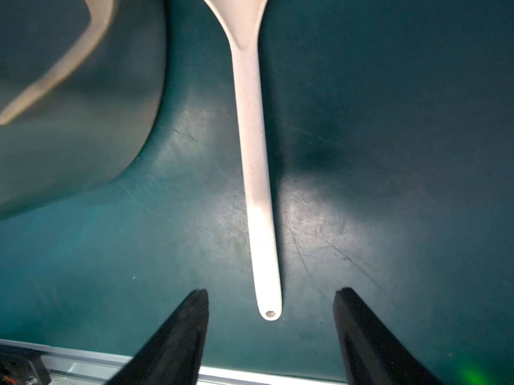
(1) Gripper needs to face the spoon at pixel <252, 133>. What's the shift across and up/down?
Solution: Left: 10 mm, up: 51 mm
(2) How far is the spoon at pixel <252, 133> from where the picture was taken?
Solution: About 145 mm
